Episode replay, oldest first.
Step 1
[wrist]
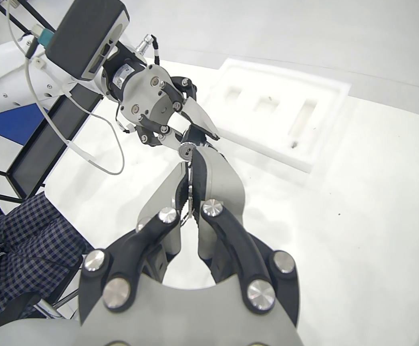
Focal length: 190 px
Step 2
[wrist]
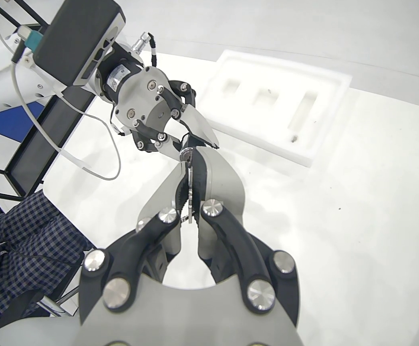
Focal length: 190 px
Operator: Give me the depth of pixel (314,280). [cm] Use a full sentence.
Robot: The distance between the camera and pixel (314,280) comes out to 34.0 cm.
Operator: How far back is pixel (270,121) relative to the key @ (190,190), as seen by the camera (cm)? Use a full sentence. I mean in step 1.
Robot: The range offset of pixel (270,121) beyond the key @ (190,190) is 30.8 cm.
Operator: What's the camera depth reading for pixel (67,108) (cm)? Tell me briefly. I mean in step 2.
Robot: Pixel (67,108) is at a depth of 102.6 cm.
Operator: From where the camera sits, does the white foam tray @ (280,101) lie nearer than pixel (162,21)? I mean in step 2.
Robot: yes
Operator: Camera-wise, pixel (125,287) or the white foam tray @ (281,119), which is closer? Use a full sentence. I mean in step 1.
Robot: Checking pixel (125,287) against the white foam tray @ (281,119), the one with less depth is pixel (125,287).
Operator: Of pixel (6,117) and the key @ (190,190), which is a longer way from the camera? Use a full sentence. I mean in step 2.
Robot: For pixel (6,117) versus the key @ (190,190), the deeper object is pixel (6,117).
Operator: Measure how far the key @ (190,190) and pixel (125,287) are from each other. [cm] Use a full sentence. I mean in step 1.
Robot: Measured in 3D, the distance from the key @ (190,190) to pixel (125,287) is 6.2 cm.
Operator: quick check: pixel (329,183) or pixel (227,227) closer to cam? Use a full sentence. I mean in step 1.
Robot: Pixel (329,183) and pixel (227,227) differ in depth, and the closer of them is pixel (227,227).
